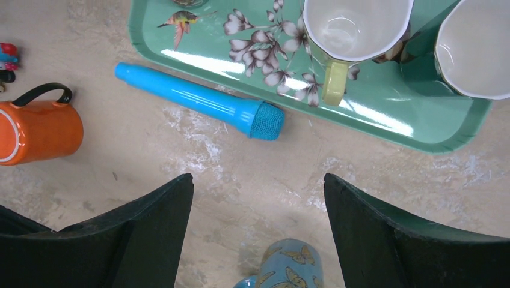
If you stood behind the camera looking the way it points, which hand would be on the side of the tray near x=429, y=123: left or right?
right
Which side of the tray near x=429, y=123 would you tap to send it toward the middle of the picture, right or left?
right
